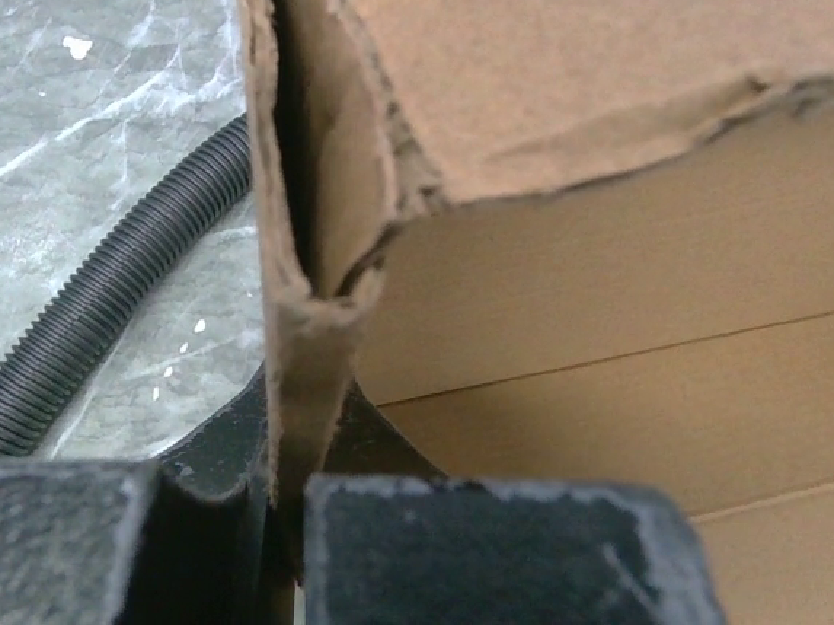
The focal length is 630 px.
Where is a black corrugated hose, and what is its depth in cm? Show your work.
Pixel: (2, 424)
Endpoints: (73, 275), (128, 321)
Size in pixels = sqrt((128 - 73)^2 + (321 - 275)^2) = 72 px
Real size ≈ 2.5 cm
Distance = focal length * real size / size in pixels = 630 * 2.5 / 72 = 21.9 cm
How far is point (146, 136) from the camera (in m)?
0.263
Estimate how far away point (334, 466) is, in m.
0.077
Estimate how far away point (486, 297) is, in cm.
18.4
